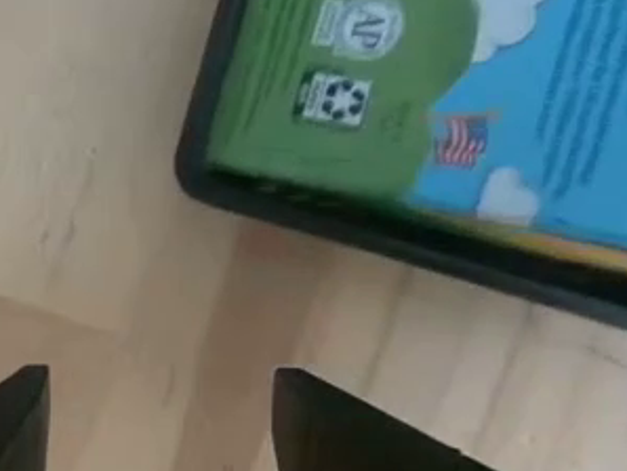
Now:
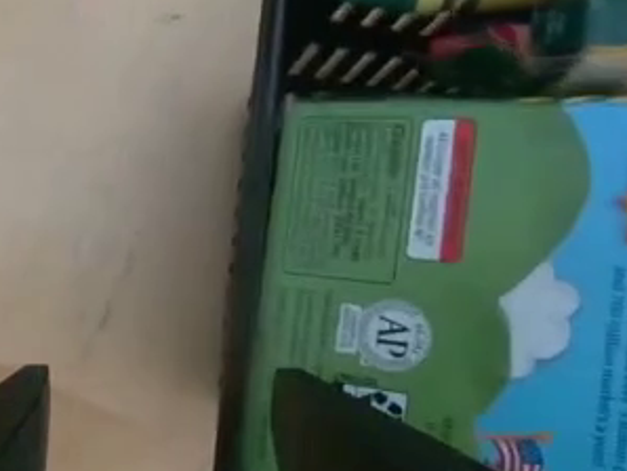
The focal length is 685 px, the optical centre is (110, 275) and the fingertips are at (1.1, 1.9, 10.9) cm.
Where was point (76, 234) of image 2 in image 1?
[35, 156]
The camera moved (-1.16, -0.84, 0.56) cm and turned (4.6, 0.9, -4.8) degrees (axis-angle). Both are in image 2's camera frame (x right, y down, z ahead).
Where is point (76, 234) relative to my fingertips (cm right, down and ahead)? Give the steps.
Match in image 1: (35, 156)
Lens distortion: small
Corrected for the turn = (35, 156) rotated by (-4.6, -0.9, 4.8) degrees = (33, 206)
Parallax in x = 33 - 76 = -43 px
Pixels from centre = 33 - 110 = -77 px
Depth = (focal length · move right - pixels from centre · move ahead) / parallax = (685 · (-1.16) - (-77) · 0.56) / (-43) = (-794.6 - (-43.12)) / (-43) = -751.48 / (-43) = 17.5 cm
Right of the camera = (x - centre x) · depth / focal length = (76 - 110) · 17.5 / 685 = -0.9 cm
Down from the camera = (y - centre y) · depth / focal length = (234 - 275) · 17.5 / 685 = -1.0 cm
From the fingertips = (right, down, depth) - fingertips = (-0.9, -1.0, 17.5) - (1.1, 1.9, 10.9) = (-2.0, -2.9, 6.6) cm
Would closing now pinch that exact spot? no
